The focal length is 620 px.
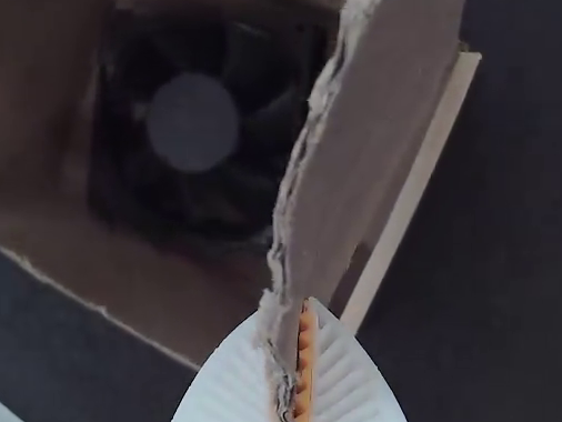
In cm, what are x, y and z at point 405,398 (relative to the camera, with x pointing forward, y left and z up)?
(27.0, -5.8, -8.7)

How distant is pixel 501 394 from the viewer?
0.257 meters

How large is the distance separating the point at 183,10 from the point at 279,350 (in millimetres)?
189

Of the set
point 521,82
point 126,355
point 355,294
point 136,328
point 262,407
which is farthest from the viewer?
point 126,355

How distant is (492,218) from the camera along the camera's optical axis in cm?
24.7

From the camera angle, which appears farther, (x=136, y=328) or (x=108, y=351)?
(x=108, y=351)

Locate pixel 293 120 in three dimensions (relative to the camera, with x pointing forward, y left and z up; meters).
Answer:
(0.246, -0.005, 0.037)

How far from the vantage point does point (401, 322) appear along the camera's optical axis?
0.871 ft

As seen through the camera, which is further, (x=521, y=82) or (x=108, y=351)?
(x=108, y=351)

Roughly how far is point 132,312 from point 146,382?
4.40 inches

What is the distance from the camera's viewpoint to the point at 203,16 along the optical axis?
243 mm

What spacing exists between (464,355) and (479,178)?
80mm

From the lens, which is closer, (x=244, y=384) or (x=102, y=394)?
(x=244, y=384)

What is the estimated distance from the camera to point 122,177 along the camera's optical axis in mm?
266

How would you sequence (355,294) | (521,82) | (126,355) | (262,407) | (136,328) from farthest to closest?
(126,355) > (521,82) > (136,328) > (355,294) > (262,407)

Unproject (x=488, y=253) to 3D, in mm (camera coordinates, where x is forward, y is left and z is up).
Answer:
(250, -89, -18)

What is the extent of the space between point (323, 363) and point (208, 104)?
5.66 inches

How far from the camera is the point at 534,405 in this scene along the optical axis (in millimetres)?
253

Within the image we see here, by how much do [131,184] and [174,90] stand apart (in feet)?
0.159

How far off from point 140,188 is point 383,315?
122 millimetres

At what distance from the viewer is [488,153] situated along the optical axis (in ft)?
0.800

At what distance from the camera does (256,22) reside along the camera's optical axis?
0.793 feet

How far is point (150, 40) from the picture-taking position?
246 millimetres
